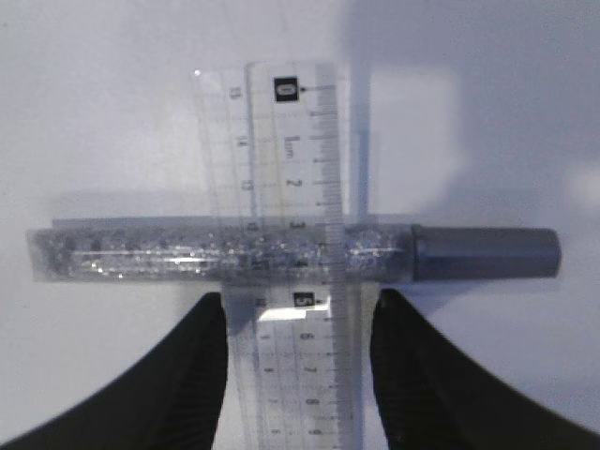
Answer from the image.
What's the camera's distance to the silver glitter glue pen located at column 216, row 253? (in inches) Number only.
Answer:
4.7
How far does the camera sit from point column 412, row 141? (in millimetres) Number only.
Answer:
117
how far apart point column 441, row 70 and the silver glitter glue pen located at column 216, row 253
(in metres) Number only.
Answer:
0.072
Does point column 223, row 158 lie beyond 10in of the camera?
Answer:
No.
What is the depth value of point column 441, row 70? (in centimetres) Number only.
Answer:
11.3
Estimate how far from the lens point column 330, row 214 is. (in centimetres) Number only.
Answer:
11.9
